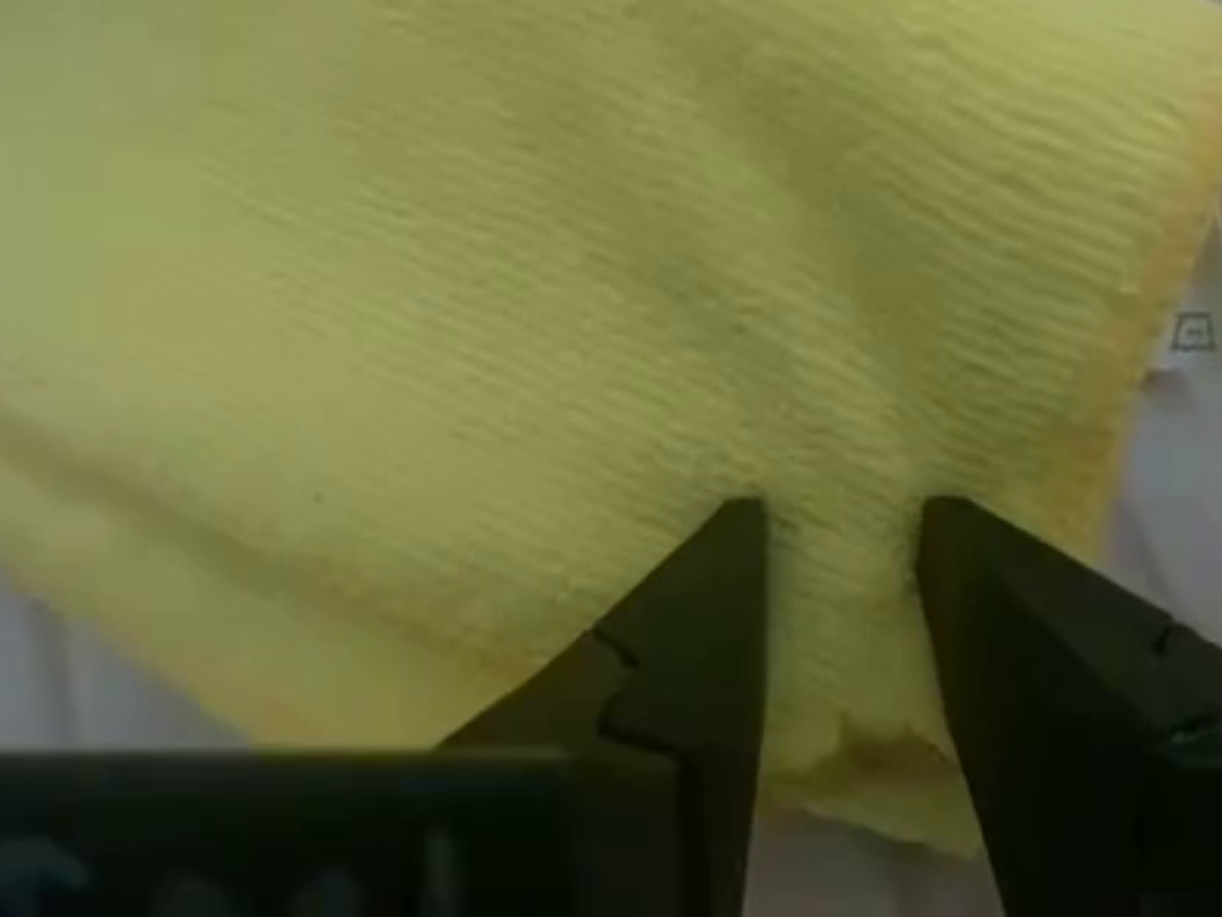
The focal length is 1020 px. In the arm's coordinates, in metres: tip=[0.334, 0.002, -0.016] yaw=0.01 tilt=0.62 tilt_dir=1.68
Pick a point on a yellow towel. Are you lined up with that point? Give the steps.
Yellow towel: at (431, 182)
Spot straight below the gripper: (847, 532)
Gap right in the picture ≈ -0.046 m
Gap up in the picture ≈ 0.038 m
Picture right, in the arm's axes = (cos(yaw), sin(yaw)) = (cos(0.01), sin(0.01)) = (1.000, 0.010)
Picture up, in the arm's axes = (-sin(yaw), cos(yaw)) = (-0.010, 1.000)
Move = gap right · picture right + gap up · picture up = -0.046 · (1.000, 0.010) + 0.038 · (-0.010, 1.000) = (-0.046, 0.038) m
New position = tip + move = (0.334, 0.002) + (-0.046, 0.038) = (0.288, 0.040) m
Distance to move = √((-0.046)² + 0.038²) = 0.060 m
Lined up (within 0.02 m)? 0.060 ≥ 0.02, so no
